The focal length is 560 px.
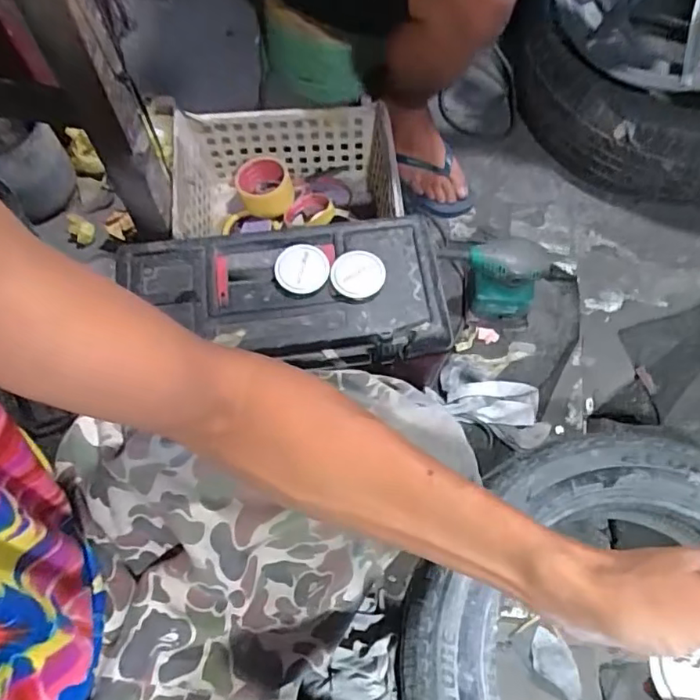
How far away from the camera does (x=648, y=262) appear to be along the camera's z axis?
969 mm

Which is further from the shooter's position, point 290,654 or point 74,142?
point 74,142

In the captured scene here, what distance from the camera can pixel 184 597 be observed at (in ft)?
1.47

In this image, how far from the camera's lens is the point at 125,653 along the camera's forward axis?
0.41 meters

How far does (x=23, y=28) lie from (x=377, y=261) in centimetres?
43.3

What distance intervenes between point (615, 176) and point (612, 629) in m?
0.94

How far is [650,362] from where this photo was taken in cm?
87.7

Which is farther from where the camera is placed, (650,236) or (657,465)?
(650,236)

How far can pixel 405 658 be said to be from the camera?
59.6 cm

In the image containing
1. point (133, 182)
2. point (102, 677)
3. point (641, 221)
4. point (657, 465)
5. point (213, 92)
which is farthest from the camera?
point (213, 92)

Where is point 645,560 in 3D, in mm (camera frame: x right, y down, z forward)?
(147, 105, 262)

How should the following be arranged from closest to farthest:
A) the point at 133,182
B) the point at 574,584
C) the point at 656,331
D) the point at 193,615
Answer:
1. the point at 574,584
2. the point at 193,615
3. the point at 133,182
4. the point at 656,331

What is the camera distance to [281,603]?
45.2 cm

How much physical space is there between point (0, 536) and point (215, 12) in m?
1.30

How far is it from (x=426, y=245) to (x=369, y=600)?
476 mm

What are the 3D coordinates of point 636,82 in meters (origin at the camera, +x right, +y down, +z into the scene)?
(0.446, -0.410, 0.865)

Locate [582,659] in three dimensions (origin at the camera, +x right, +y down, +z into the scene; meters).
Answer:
(0.310, 0.411, 0.694)

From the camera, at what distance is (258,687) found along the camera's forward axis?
462 mm

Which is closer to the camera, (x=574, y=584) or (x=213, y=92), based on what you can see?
(x=574, y=584)

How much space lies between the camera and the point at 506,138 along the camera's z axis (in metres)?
1.09

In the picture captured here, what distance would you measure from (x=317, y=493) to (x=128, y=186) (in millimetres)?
611

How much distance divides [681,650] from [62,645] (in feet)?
1.12

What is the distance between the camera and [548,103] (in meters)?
1.01
